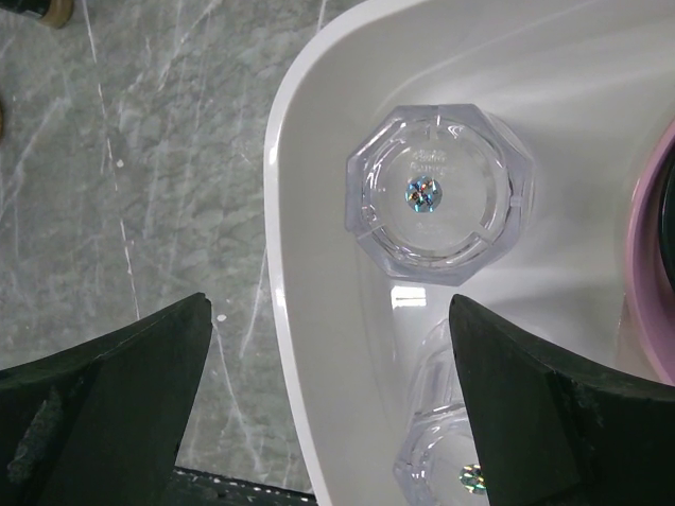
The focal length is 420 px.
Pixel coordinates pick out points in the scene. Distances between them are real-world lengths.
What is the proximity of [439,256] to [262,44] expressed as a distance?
0.190 meters

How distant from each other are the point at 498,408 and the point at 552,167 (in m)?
0.150

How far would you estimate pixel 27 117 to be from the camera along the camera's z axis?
35.1 cm

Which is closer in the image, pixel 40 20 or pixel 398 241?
pixel 398 241

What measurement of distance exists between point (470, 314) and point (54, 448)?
0.103 m

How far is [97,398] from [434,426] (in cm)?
12.3

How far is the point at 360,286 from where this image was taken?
0.801ft

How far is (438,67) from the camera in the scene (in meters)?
0.199

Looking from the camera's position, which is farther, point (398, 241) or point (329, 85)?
point (329, 85)

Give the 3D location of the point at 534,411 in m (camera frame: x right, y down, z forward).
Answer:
(0.039, 0.031, 0.081)

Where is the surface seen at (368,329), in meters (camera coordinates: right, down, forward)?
(0.019, 0.045, 0.248)

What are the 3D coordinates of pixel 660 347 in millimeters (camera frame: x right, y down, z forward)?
(135, 39, 169)

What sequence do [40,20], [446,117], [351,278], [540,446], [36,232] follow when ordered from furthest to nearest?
[36,232]
[40,20]
[351,278]
[446,117]
[540,446]

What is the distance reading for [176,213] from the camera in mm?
307

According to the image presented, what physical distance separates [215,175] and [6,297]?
0.927 feet

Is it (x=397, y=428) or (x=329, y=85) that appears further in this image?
(x=397, y=428)

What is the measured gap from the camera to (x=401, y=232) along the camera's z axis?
15.4 cm

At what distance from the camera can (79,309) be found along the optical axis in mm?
369

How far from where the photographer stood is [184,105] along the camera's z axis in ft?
0.946

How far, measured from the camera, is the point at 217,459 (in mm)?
336

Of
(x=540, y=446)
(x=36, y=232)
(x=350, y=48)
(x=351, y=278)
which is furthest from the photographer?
(x=36, y=232)

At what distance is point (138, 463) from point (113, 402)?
0.83 inches

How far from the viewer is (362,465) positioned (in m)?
0.218
